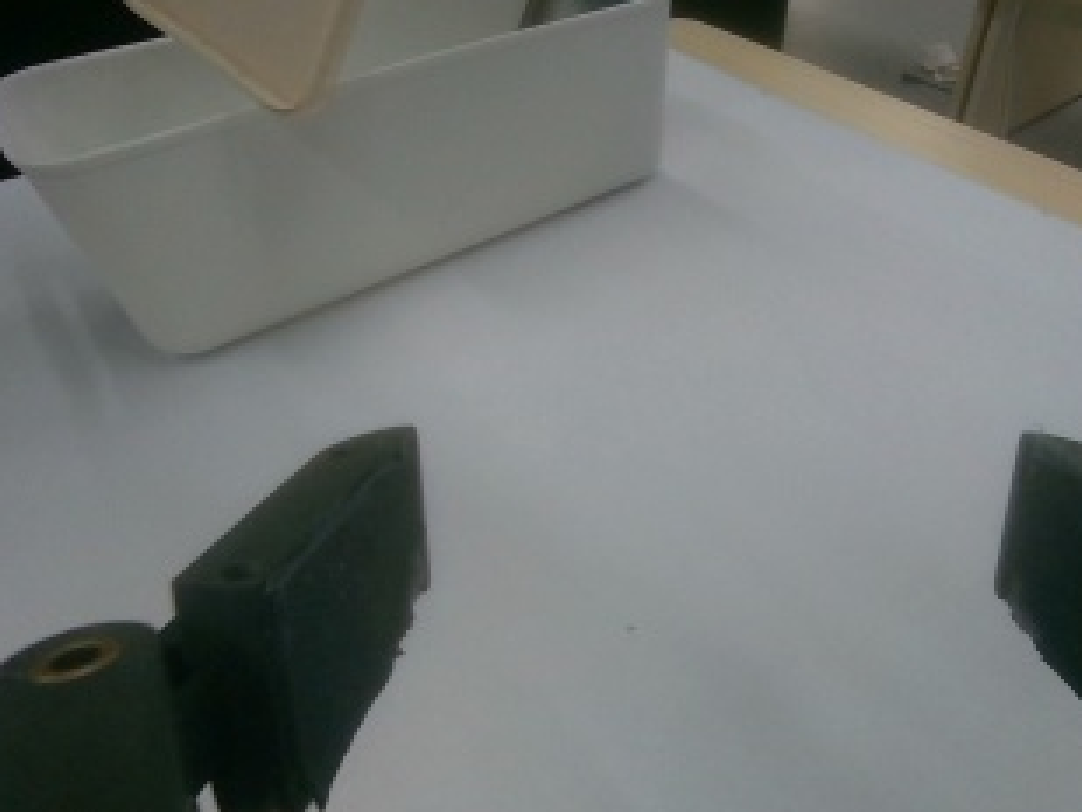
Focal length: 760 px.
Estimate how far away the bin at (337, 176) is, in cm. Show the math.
True span ≈ 25.8 cm
Edges: (59, 221), (662, 94)
Span in pixels = sqrt((662 - 59)^2 + (221 - 94)^2) = 616 px
Depth = focal length * true span / span in pixels = 760 * 25.8 / 616 = 31.8 cm
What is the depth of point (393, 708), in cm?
21.3
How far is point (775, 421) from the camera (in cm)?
28.5
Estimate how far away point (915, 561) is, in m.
0.241
